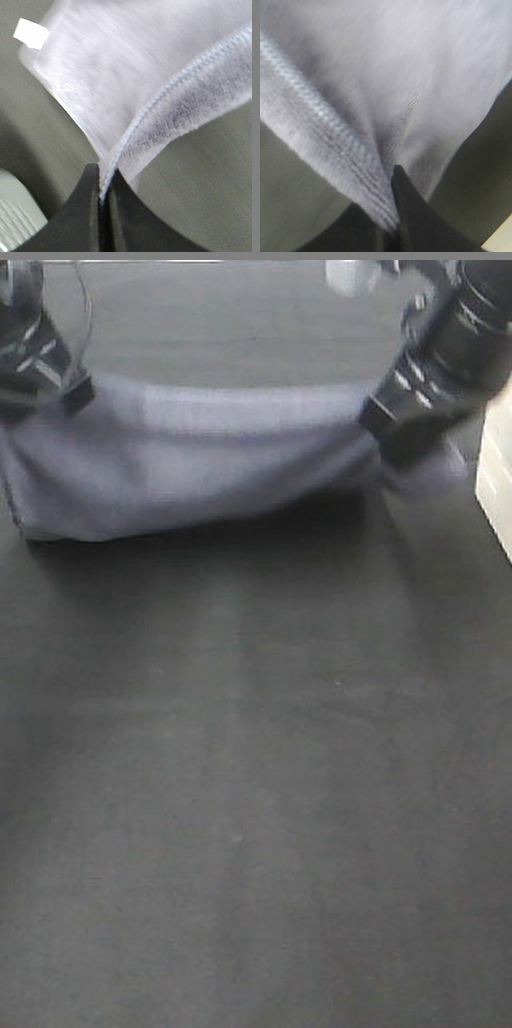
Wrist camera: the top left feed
Question: Could you tell me the width of the white tag at (32, 32)?
A: 1.2 in B: 2.0 in C: 3.2 in
Answer: A

Question: Report the depth value at the white tag at (32, 32).
A: 12.7 in B: 20.2 in
Answer: A

